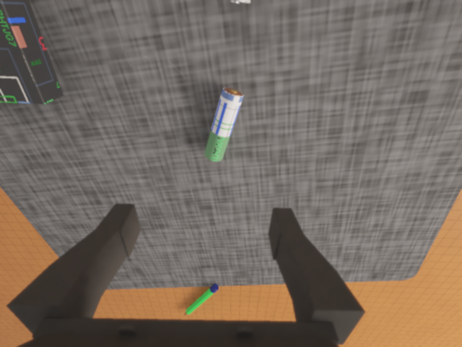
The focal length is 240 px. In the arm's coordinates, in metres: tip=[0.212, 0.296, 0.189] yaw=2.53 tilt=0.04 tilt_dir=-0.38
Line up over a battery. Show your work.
Battery: pixel (223, 123)
Where the gripper would land: (220, 132)
Error right in the image: about 0.002 m
Error up in the image: about 0.008 m
Image right, in the arm's axes = (cos(yaw), sin(yaw)) = (cos(2.53), sin(2.53)) = (-0.819, 0.574)
Image up, in the arm's axes = (-sin(yaw), cos(yaw)) = (-0.574, -0.819)
Move = error right * image right + error up * image up = 0.002 * (-0.819, 0.574) + 0.008 * (-0.574, -0.819) = (-0.006, -0.005) m
New position = tip + move = (0.212, 0.296) + (-0.006, -0.005) = (0.206, 0.291) m
Distance to move = sqrt((-0.006)^2 + (-0.005)^2) = 0.008 m
Lined up already (within 0.02 m)? 0.008 < 0.02, so yes
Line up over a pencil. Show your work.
Pencil: pixel (202, 298)
Where the gripper would land: (220, 132)
Error right in the image: about -0.027 m
Error up in the image: about -0.296 m
Image right, in the arm's axes = (cos(yaw), sin(yaw)) = (cos(2.53), sin(2.53)) = (-0.819, 0.574)
Image up, in the arm's axes = (-sin(yaw), cos(yaw)) = (-0.574, -0.819)
Move = error right * image right + error up * image up = -0.027 * (-0.819, 0.574) + (-0.296) * (-0.574, -0.819) = (0.192, 0.227) m
New position = tip + move = (0.212, 0.296) + (0.192, 0.227) = (0.404, 0.523) m
Distance to move = sqrt(0.192^2 + 0.227^2) = 0.297 m
Lined up already (within 0.02 m)? 0.297 >= 0.02, so no
